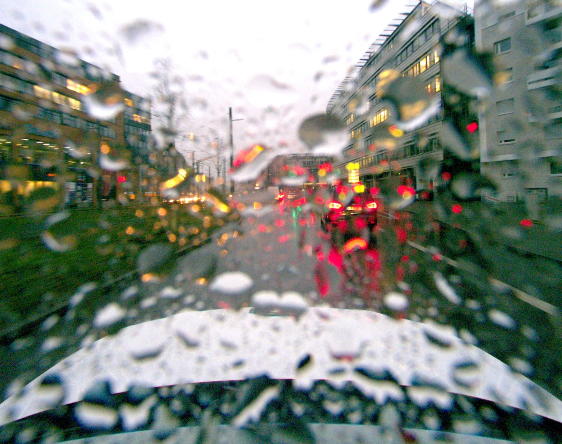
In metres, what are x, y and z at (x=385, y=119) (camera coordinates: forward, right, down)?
(52.30, 17.46, -17.23)

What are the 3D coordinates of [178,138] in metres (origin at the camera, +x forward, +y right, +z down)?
(10.16, -3.44, -2.74)

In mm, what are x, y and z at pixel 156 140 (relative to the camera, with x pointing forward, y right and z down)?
(9977, -4126, -2661)

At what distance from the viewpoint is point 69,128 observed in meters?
50.3

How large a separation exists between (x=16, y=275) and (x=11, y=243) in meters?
6.10

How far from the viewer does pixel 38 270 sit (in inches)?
243

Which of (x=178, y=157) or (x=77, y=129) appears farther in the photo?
(x=77, y=129)

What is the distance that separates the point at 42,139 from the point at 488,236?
57.5 m

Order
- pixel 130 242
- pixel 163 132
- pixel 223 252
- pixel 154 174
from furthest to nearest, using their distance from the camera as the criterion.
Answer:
pixel 154 174
pixel 163 132
pixel 130 242
pixel 223 252

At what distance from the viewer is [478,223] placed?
13434 millimetres

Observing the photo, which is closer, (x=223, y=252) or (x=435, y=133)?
(x=223, y=252)

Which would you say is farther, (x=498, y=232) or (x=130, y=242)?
(x=498, y=232)

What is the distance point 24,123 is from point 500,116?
194 ft

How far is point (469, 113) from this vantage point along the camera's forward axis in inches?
1360

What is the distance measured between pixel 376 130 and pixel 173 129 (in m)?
49.0

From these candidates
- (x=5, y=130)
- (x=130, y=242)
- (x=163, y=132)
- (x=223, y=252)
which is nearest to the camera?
(x=223, y=252)

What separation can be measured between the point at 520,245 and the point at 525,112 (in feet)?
87.2

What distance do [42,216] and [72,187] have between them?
3435 cm

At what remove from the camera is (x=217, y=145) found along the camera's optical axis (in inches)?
824

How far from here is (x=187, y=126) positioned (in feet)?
35.3

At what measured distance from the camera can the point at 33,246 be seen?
9.03 meters

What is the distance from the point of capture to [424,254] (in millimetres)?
7661

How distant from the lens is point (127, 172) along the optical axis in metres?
34.1
